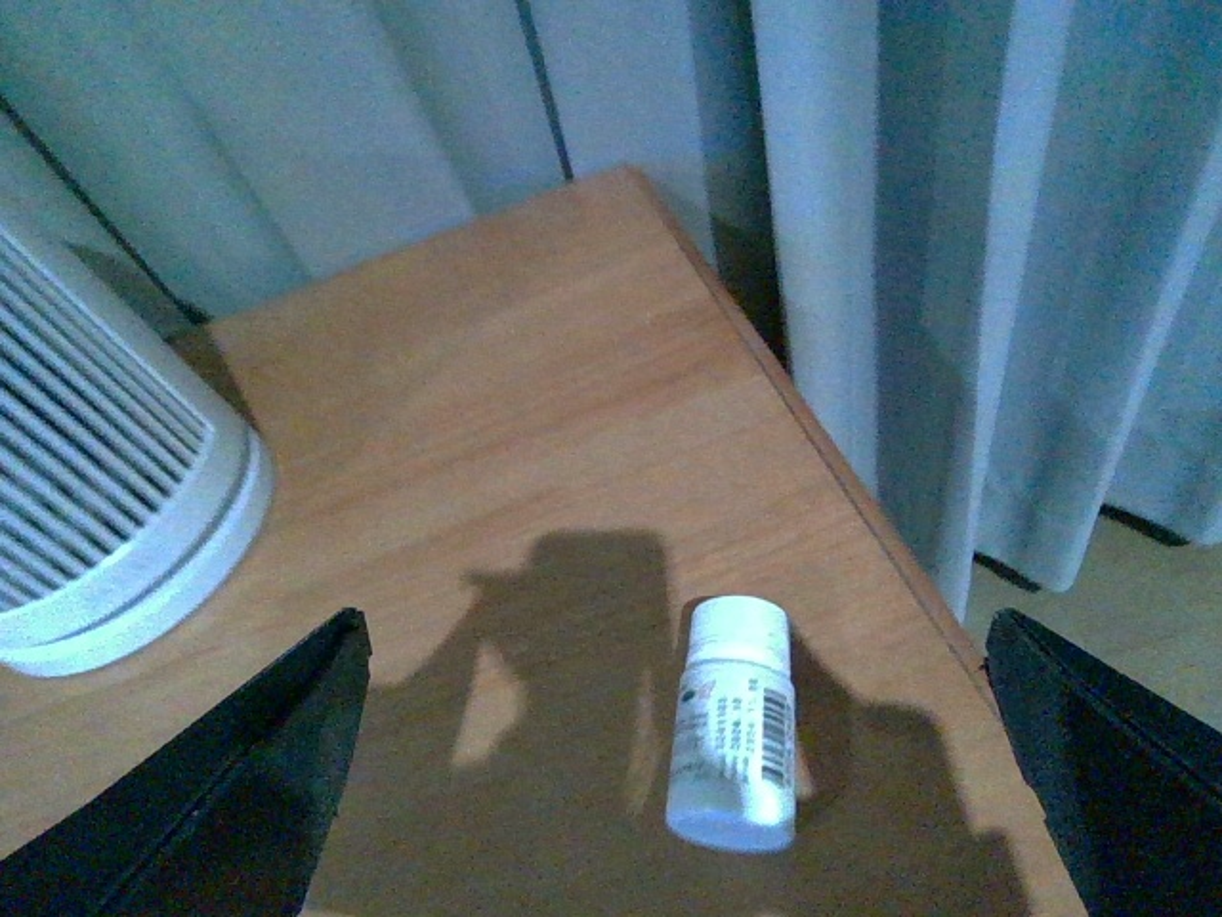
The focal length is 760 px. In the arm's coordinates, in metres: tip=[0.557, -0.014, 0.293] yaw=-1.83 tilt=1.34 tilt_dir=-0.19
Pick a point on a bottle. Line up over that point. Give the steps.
Bottle: pixel (736, 742)
Where the gripper would land: (780, 908)
Gap right in the image ≈ -0.002 m
Gap up in the image ≈ 0.027 m
Image right, in the arm's axes = (cos(yaw), sin(yaw)) = (cos(-1.83), sin(-1.83)) = (-0.256, -0.967)
Image up, in the arm's axes = (-sin(yaw), cos(yaw)) = (0.967, -0.256)
Move = gap right × image right + gap up × image up = -0.002 × (-0.256, -0.967) + 0.027 × (0.967, -0.256) = (0.027, -0.005) m
New position = tip + move = (0.557, -0.014) + (0.027, -0.005) = (0.584, -0.019) m
Distance to move = √(0.027² + (-0.005)²) = 0.027 m
Already lined up (within 0.02 m)? 0.027 ≥ 0.02, so no
